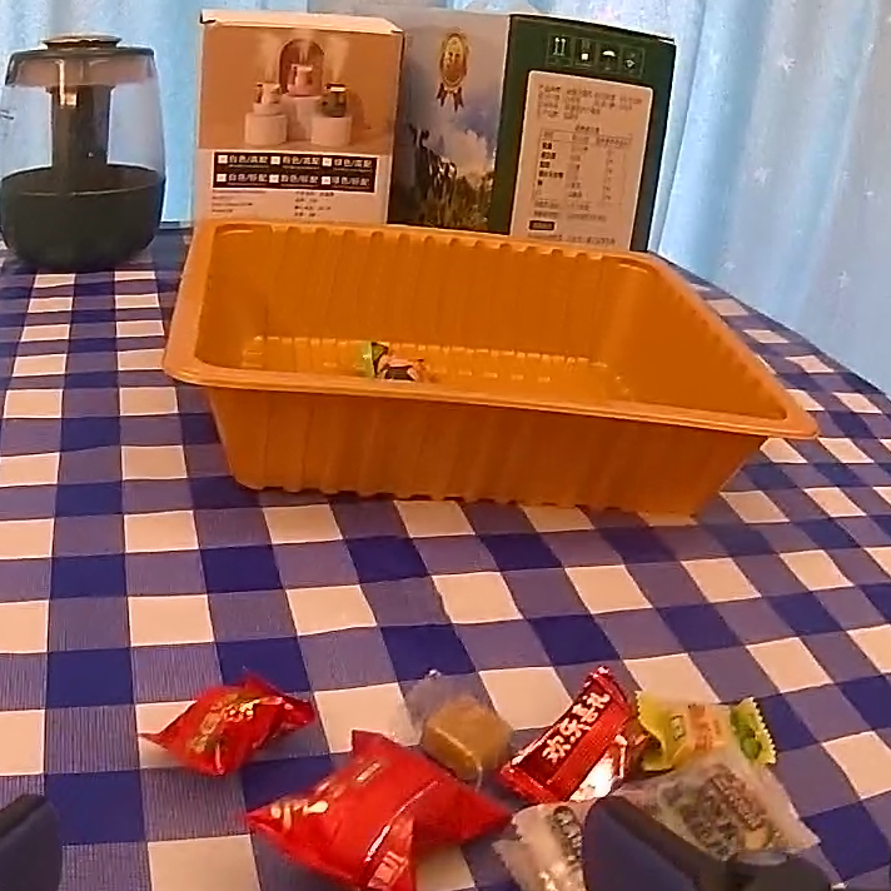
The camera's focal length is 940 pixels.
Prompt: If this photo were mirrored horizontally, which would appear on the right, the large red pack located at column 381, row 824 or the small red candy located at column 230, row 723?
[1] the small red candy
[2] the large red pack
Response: 1

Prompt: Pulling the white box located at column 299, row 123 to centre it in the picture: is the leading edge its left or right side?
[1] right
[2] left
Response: 1

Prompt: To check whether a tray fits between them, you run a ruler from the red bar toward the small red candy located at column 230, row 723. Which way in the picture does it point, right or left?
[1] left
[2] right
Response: 1

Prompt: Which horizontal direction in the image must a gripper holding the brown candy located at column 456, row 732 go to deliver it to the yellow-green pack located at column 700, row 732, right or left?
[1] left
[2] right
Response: 2

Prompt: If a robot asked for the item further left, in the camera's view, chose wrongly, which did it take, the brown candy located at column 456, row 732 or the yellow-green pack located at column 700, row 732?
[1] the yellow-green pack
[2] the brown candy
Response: 1

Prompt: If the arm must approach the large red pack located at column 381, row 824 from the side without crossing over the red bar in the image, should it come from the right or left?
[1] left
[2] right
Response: 1

